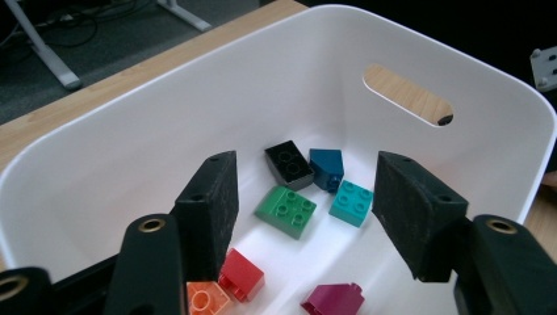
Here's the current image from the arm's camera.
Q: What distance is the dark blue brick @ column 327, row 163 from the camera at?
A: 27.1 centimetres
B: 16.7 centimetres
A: A
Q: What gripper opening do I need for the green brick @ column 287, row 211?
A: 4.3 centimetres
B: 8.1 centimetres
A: A
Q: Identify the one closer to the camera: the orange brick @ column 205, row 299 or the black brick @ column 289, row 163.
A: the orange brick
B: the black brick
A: A
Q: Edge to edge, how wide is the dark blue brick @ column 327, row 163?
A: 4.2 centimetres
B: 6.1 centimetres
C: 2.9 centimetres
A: C
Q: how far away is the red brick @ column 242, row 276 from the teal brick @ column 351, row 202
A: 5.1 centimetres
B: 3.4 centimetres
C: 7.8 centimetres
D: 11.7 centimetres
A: D
